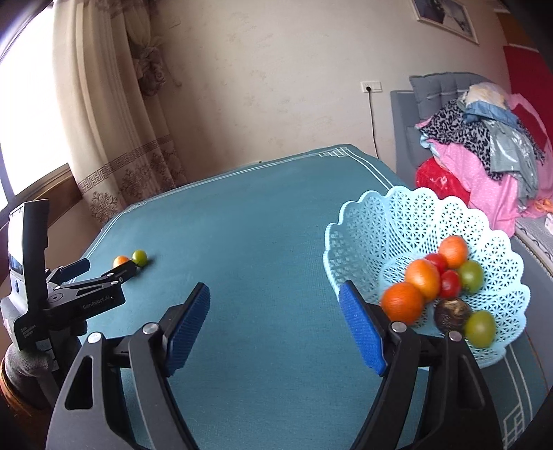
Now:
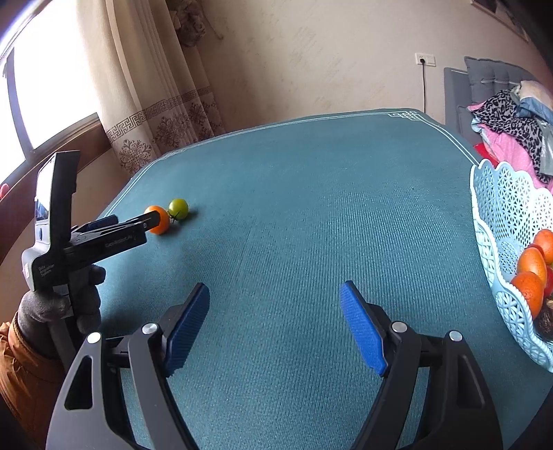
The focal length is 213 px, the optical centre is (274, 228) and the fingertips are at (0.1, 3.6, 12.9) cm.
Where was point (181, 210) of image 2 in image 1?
[141, 259]
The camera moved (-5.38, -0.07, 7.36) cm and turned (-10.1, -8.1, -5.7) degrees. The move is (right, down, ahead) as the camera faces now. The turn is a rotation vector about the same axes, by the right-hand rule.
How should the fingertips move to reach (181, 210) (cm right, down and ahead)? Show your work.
Match in image 1: (141, 259)
Lens distortion: too large to triangulate
Depth by eye: about 26.3 cm
Right of the camera: about -12.4 cm
Down from the camera: about -2.4 cm
From the fingertips = (right, down, depth) - fingertips = (-12.4, -2.4, 26.3) - (0.1, 3.6, 12.9) = (-12.5, -6.0, 13.4) cm
Would the fingertips close on that exact spot? no
